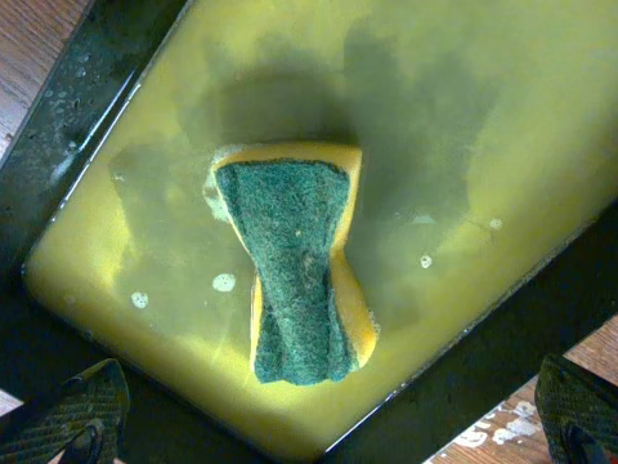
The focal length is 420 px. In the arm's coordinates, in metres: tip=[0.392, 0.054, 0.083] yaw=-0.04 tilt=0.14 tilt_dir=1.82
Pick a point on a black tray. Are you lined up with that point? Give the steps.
Black tray: pixel (3, 337)
Going straight down, the gripper lands at: (338, 274)
Offset right in the picture: about -0.140 m
Offset up in the picture: about -0.034 m
Picture right, in the arm's axes = (cos(yaw), sin(yaw)) = (cos(-0.04), sin(-0.04)) = (0.999, -0.040)
Picture up, in the arm's axes = (-sin(yaw), cos(yaw)) = (0.040, 0.999)
Move = offset right * picture right + offset up * picture up = -0.140 * (0.999, -0.040) + (-0.034) * (0.040, 0.999) = (-0.141, -0.028) m
Goal = tip + move = (0.392, 0.054) + (-0.141, -0.028) = (0.251, 0.026) m
Length of the move = sqrt((-0.141)^2 + (-0.028)^2) = 0.144 m
Lined up (within 0.02 m)? 0.144 >= 0.02, so no
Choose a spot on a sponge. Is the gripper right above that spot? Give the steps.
Sponge: pixel (286, 182)
Going straight down, the gripper lands at: (338, 274)
Offset right in the picture: about -0.017 m
Offset up in the picture: about 0.034 m
Picture right, in the arm's axes = (cos(yaw), sin(yaw)) = (cos(-0.04), sin(-0.04)) = (0.999, -0.040)
Picture up, in the arm's axes = (-sin(yaw), cos(yaw)) = (0.040, 0.999)
Move = offset right * picture right + offset up * picture up = -0.017 * (0.999, -0.040) + 0.034 * (0.040, 0.999) = (-0.016, 0.035) m
Goal = tip + move = (0.392, 0.054) + (-0.016, 0.035) = (0.376, 0.089) m
Length of the move = sqrt((-0.016)^2 + 0.035^2) = 0.038 m
Lined up (within 0.02 m)? 0.038 >= 0.02, so no
